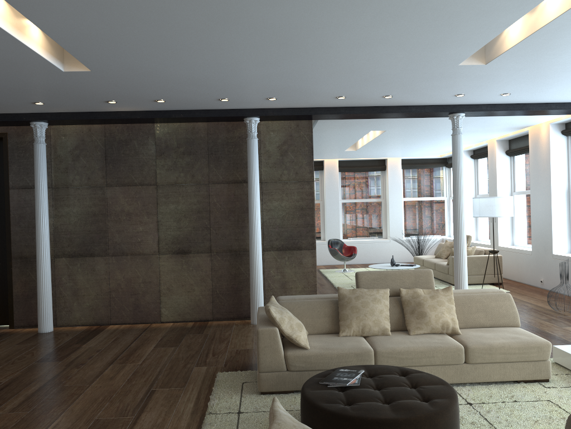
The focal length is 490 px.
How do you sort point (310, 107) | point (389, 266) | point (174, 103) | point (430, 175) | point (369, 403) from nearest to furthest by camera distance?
point (369, 403) → point (174, 103) → point (310, 107) → point (389, 266) → point (430, 175)

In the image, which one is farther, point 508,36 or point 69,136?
point 69,136

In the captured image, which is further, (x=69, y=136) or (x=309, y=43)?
(x=69, y=136)

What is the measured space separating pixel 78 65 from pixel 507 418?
484 centimetres

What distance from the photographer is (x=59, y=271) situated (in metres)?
7.12

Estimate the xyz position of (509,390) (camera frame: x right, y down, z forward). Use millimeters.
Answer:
(1876, 1474, 4143)

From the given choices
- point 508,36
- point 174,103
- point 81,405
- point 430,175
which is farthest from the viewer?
point 430,175

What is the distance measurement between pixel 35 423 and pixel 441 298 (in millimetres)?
3642

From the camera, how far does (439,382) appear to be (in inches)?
135

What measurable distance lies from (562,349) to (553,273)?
4.67 meters

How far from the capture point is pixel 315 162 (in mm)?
14333

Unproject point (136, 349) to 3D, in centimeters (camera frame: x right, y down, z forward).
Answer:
(-174, 159, 581)

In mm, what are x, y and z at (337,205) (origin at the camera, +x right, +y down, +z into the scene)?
(1472, -263, 14109)

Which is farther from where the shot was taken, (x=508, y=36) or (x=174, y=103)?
(x=174, y=103)

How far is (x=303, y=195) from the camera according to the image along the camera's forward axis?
7267 millimetres

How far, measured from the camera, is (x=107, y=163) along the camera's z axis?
7.14m

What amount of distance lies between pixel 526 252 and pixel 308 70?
688 cm

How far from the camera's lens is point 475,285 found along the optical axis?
971cm

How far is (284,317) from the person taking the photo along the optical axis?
4.31m

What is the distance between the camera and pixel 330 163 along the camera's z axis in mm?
14095

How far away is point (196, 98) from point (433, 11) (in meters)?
3.30

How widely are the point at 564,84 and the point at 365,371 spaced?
4.47 metres

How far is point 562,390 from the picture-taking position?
162 inches
